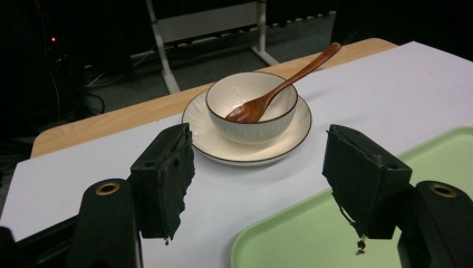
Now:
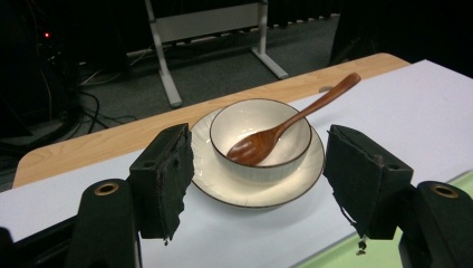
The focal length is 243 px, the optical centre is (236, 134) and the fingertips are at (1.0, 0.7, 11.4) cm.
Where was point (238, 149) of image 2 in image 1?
[233, 114]
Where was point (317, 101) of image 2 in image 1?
[303, 70]
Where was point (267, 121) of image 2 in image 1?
[258, 91]
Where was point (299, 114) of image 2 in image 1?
[286, 82]
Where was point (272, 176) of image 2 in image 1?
[263, 133]
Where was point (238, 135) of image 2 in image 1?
[233, 106]
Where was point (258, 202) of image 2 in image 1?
[251, 158]
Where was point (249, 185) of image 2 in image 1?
[243, 146]
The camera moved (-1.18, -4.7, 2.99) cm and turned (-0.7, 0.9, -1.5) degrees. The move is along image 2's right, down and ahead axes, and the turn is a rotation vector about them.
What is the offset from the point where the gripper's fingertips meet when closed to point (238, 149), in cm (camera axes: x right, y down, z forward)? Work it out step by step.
Match in image 1: (233, 114)
Lens distortion: small
With the camera's turn undone = (233, 114) rotated by (0.7, -0.9, 1.5) degrees = (230, 111)
Parallax in y = 111 - 149 = -38 px
Pixels from centre = 111 - 134 = -23 px
Depth = (focal length * move down - pixels from centre * move ahead) / parallax = (243 * (-4.7) - (-23) * 2.99) / (-38) = (-1142.1 - (-68.77)) / (-38) = -1073.33 / (-38) = 28.2 cm
Right of the camera = (x - centre x) * depth / focal length = (238 - 236) * 28.2 / 243 = 0.2 cm
Down from the camera = (y - centre y) * depth / focal length = (149 - 134) * 28.2 / 243 = 1.7 cm
From the fingertips = (right, down, depth) - fingertips = (0.2, 1.7, 28.2) - (1.0, 0.7, 11.4) = (-0.8, 1.0, 16.8) cm
Between the fingers? no
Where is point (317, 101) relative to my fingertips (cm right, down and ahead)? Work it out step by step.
Match in image 1: (303, 70)
Lens distortion: small
With the camera's turn undone = (303, 70) rotated by (0.7, -0.9, 1.5) degrees = (301, 69)
Parallax in y = 69 - 101 = -32 px
Pixels from centre = 69 - 134 = -65 px
Depth = (focal length * move down - pixels from centre * move ahead) / parallax = (243 * (-4.7) - (-65) * 2.99) / (-32) = (-1142.1 - (-194.35)) / (-32) = -947.75 / (-32) = 29.6 cm
Right of the camera = (x - centre x) * depth / focal length = (317 - 236) * 29.6 / 243 = 9.9 cm
Down from the camera = (y - centre y) * depth / focal length = (101 - 134) * 29.6 / 243 = -4.0 cm
From the fingertips = (right, down, depth) - fingertips = (9.9, -4.0, 29.6) - (1.0, 0.7, 11.4) = (8.9, -4.7, 18.2) cm
Between the fingers? no
